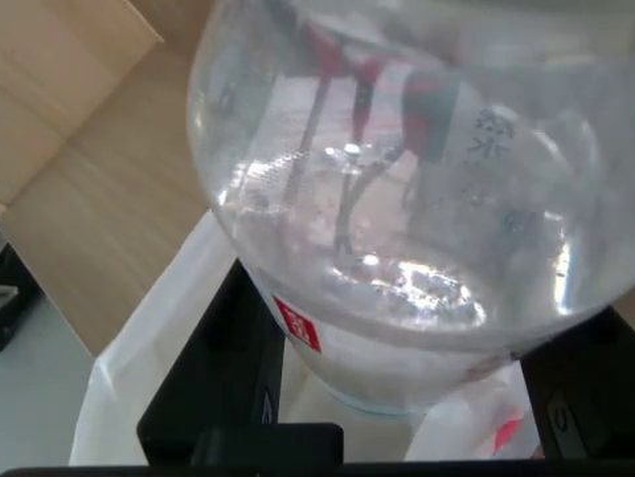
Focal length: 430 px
Say whether the spot at (316, 400) is located less than 400mm from the camera that shot this. -> Yes.
The spot at (74, 319): more than 600mm from the lens or not? -> No.
I want the one farther from the camera, the spot at (220, 253) or the spot at (19, 236). -> The spot at (19, 236), I'd say.
How far back from the lens is the spot at (192, 196), in millimetres? -> The spot at (192, 196) sits about 431mm away.
I'd like the distance from the camera to the spot at (114, 400). (Unit: millimetres) -> Estimated at 231mm.
How far is the spot at (175, 239) from where the picture was taken, in millimetres? -> Around 409mm.
Distance of the spot at (220, 253) relative to the spot at (19, 236), in millimetres? -> That's roughly 401mm.
